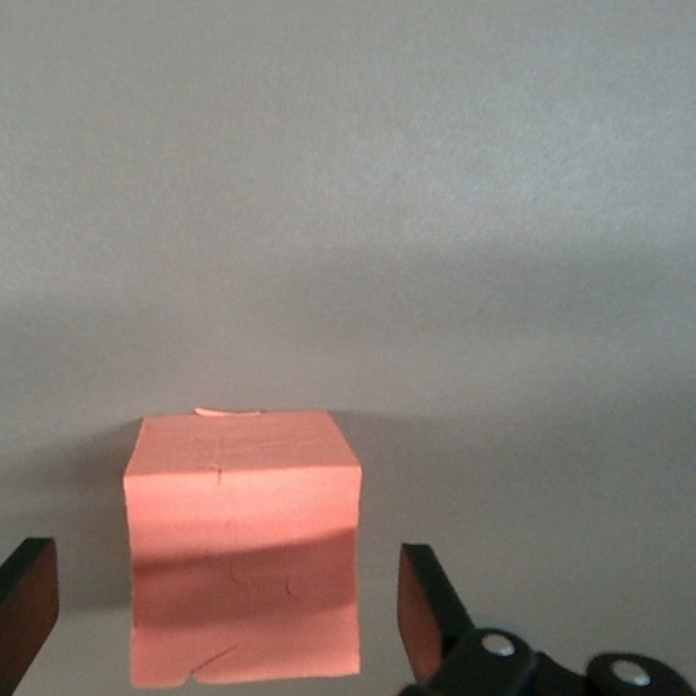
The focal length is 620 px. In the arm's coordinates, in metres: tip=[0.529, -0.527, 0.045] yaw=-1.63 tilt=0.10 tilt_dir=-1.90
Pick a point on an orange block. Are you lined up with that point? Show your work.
Orange block: at (243, 545)
Spot straight below the gripper: (228, 581)
Error right in the picture: about 0.004 m
Error up in the picture: about 0.013 m
Picture right, in the arm's axes = (cos(yaw), sin(yaw)) = (cos(-1.63), sin(-1.63)) = (-0.059, -0.998)
Picture up, in the arm's axes = (-sin(yaw), cos(yaw)) = (0.998, -0.059)
Move = error right * picture right + error up * picture up = 0.004 * (-0.059, -0.998) + 0.013 * (0.998, -0.059) = (0.013, -0.005) m
New position = tip + move = (0.529, -0.527) + (0.013, -0.005) = (0.542, -0.532) m
Length of the move = sqrt(0.013^2 + (-0.005)^2) = 0.014 m
Lined up (within 0.02 m)? 0.014 < 0.02, so yes
